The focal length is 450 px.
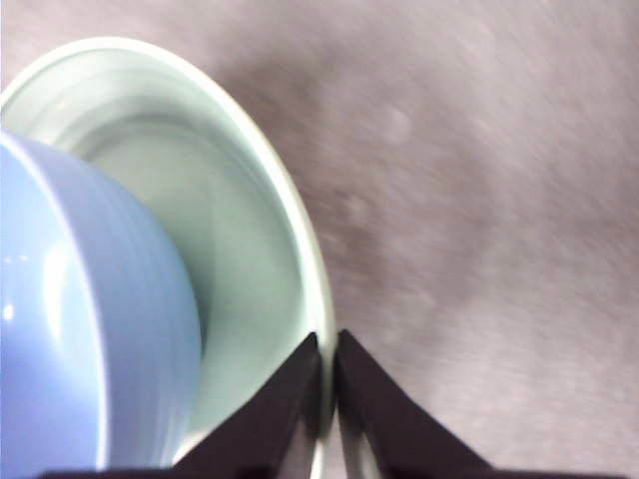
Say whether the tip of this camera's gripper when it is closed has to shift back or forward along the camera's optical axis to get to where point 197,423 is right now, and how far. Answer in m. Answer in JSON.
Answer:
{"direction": "forward", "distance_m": 0.029}

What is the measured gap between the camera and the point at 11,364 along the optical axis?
0.17 metres

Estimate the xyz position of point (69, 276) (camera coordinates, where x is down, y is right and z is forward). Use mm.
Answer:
(15, -98, 173)

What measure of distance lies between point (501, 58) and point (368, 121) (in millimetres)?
61

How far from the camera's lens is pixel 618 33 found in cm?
17.1

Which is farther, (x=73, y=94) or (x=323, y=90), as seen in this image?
(x=323, y=90)

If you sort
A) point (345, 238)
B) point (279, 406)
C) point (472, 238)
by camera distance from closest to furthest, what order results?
point (279, 406) < point (472, 238) < point (345, 238)

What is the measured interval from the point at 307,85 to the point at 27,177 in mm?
130

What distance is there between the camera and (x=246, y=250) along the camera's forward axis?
0.484 feet

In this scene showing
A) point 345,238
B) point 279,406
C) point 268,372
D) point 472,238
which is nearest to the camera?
point 279,406

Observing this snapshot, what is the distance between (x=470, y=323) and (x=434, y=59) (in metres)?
0.12

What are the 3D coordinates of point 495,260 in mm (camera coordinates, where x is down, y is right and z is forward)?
(9, 67, 180)

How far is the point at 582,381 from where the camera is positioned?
0.535 feet

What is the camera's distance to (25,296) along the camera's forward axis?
0.572 ft

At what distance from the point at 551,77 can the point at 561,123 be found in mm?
20

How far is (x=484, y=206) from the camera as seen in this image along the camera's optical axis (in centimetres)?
18.4

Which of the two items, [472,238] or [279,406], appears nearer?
[279,406]

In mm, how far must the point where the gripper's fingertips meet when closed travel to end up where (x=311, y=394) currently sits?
30

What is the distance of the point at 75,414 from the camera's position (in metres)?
0.16

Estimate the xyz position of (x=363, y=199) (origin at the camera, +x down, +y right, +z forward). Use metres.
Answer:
(-0.018, 0.017, 0.207)

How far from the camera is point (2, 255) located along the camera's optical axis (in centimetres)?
17.2

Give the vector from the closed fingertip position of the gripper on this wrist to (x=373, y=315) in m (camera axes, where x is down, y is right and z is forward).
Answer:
(0.005, 0.019, 0.075)

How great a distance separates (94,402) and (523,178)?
183mm

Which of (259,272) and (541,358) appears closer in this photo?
(259,272)

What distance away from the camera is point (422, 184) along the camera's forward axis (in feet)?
0.64

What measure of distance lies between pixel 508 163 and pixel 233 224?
0.11 m

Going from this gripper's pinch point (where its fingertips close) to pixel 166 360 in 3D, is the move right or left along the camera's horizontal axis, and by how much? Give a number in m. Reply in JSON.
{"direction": "left", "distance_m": 0.042}
